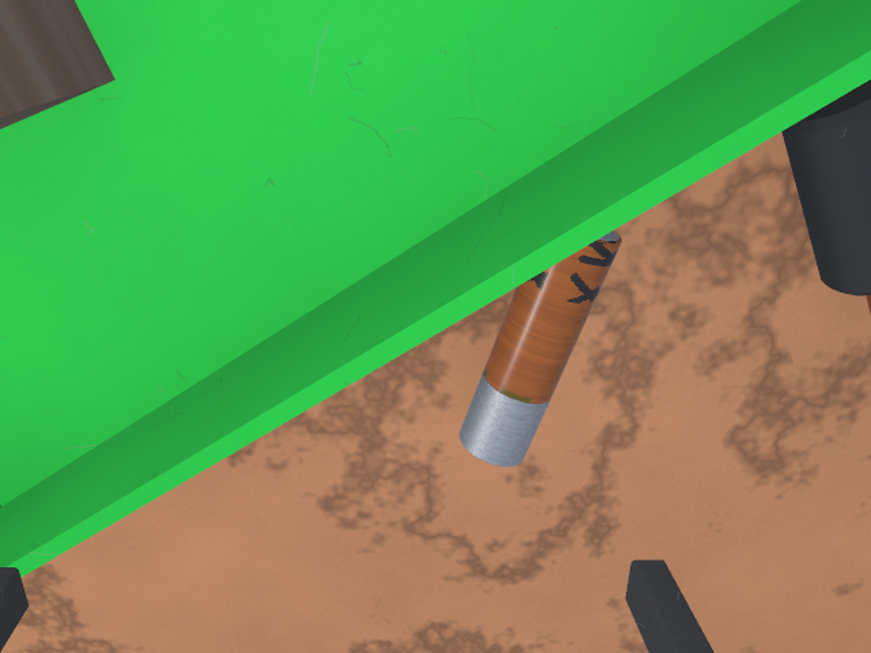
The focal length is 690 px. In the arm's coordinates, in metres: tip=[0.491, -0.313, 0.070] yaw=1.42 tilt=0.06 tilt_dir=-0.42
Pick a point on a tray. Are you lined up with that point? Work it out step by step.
Tray: at (242, 244)
Going straight down, the gripper lands at: (342, 421)
Error right in the image ≈ -0.017 m
Error up in the image ≈ 0.043 m
Image right, in the arm's axes = (cos(yaw), sin(yaw)) = (cos(1.42), sin(1.42)) = (0.150, 0.989)
Image up, in the arm's axes = (-sin(yaw), cos(yaw)) = (-0.989, 0.150)
Move = error right × image right + error up × image up = -0.017 × (0.150, 0.989) + 0.043 × (-0.989, 0.150) = (-0.045, -0.010) m
Goal = tip + move = (0.491, -0.313) + (-0.045, -0.010) = (0.446, -0.323) m
Distance to move = √((-0.045)² + (-0.010)²) = 0.046 m
Lined up (within 0.02 m)? 0.046 ≥ 0.02, so no
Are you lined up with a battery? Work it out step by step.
Battery: at (534, 353)
Going straight down, the gripper lands at: (342, 421)
Error right in the image ≈ 0.038 m
Error up in the image ≈ 0.025 m
Image right, in the arm's axes = (cos(yaw), sin(yaw)) = (cos(1.42), sin(1.42)) = (0.150, 0.989)
Image up, in the arm's axes = (-sin(yaw), cos(yaw)) = (-0.989, 0.150)
Move = error right × image right + error up × image up = 0.038 × (0.150, 0.989) + 0.025 × (-0.989, 0.150) = (-0.019, 0.041) m
Goal = tip + move = (0.491, -0.313) + (-0.019, 0.041) = (0.472, -0.272) m
Distance to move = √((-0.019)² + 0.041²) = 0.045 m
Lined up (within 0.02 m)? 0.045 ≥ 0.02, so no
